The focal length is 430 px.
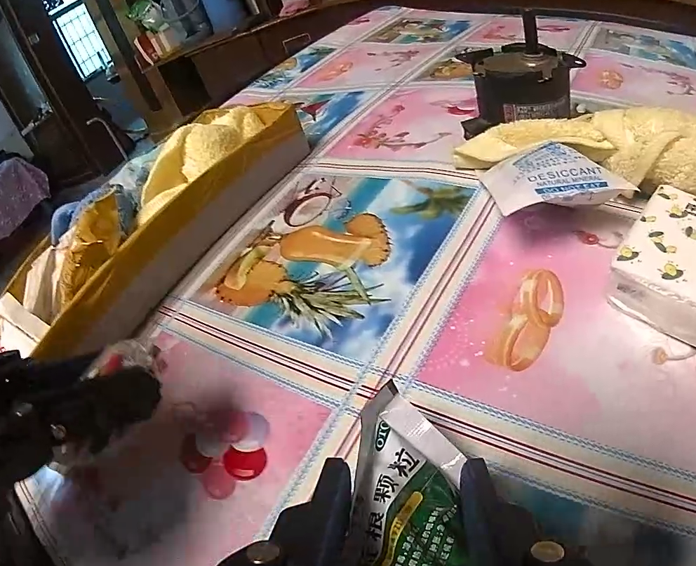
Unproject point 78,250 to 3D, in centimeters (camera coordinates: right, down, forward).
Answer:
(-15.1, -2.5, 20.9)

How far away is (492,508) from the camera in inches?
3.19

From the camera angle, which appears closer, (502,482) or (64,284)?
(502,482)

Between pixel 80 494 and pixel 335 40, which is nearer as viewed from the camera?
pixel 80 494

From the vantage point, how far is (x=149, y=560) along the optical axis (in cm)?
13.7

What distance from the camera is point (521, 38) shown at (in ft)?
1.409

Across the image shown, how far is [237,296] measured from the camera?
0.229 meters

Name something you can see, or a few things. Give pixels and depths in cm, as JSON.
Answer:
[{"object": "green sachet", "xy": [417, 536], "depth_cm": 9.4}, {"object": "dark motor", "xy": [519, 90], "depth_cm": 20.9}, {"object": "tissue pack", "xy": [684, 262], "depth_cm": 12.9}, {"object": "desiccant sachet", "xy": [551, 182], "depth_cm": 16.7}]

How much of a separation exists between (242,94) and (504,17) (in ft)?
1.247

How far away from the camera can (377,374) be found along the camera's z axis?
0.545ft

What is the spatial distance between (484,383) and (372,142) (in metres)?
0.216

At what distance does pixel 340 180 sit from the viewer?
281 mm

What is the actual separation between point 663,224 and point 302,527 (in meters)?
0.175

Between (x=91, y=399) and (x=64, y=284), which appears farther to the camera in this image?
(x=64, y=284)

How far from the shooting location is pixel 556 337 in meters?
0.152

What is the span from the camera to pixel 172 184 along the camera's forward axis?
0.288m

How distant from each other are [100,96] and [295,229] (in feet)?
14.988

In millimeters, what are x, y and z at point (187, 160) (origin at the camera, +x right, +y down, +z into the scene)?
(-113, -89, 282)
